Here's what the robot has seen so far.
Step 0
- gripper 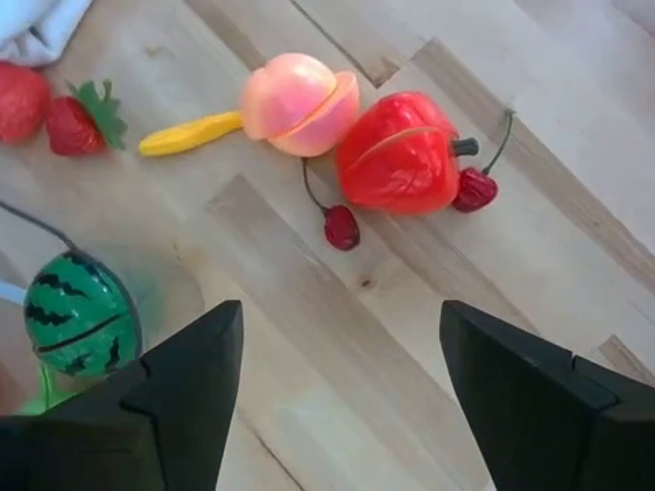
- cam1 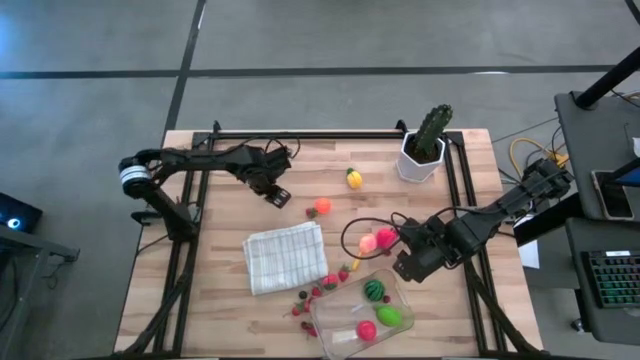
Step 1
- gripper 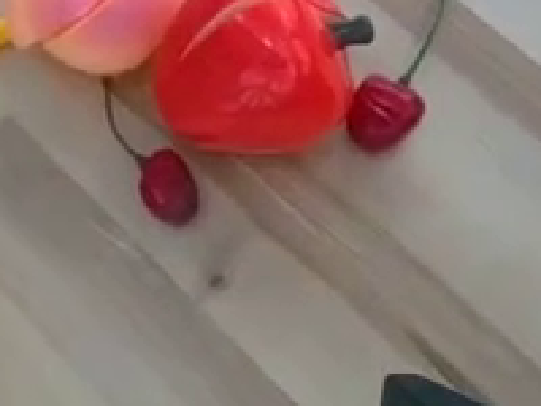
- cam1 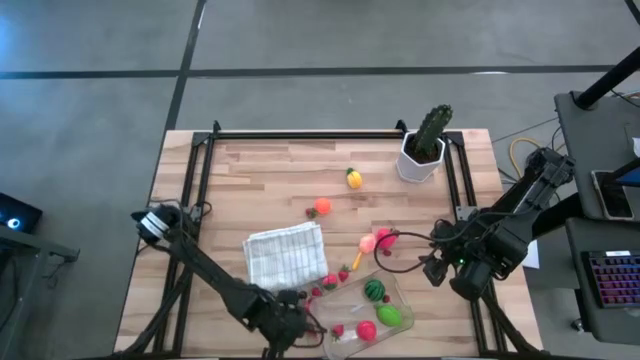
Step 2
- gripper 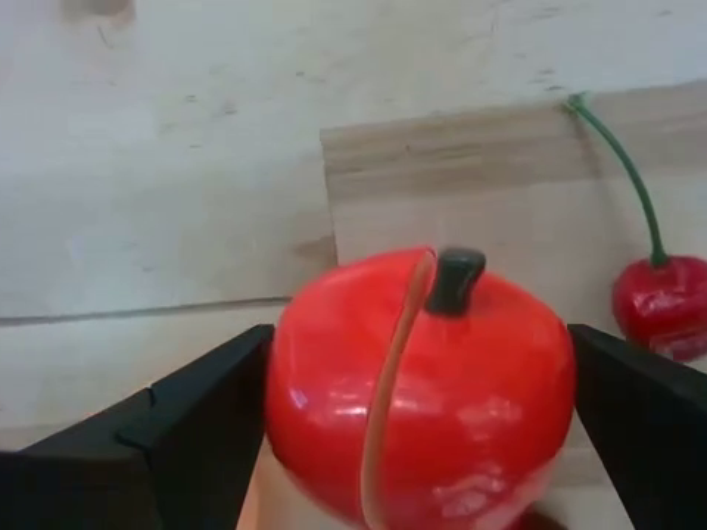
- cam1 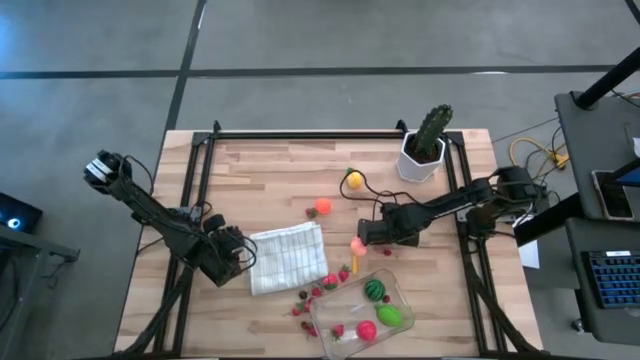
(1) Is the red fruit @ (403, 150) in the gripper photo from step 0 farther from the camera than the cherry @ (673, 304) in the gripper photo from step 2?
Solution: yes
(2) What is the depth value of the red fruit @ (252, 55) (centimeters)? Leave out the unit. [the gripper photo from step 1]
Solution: 25.3
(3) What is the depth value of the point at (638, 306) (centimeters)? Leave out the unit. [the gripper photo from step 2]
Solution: 9.7
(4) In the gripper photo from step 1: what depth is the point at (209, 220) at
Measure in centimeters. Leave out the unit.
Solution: 29.2
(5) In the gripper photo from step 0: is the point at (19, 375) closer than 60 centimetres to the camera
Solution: yes
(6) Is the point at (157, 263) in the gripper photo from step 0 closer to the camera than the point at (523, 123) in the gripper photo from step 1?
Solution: yes
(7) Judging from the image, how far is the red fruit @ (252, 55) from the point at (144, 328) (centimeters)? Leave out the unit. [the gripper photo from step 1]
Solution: 9.4
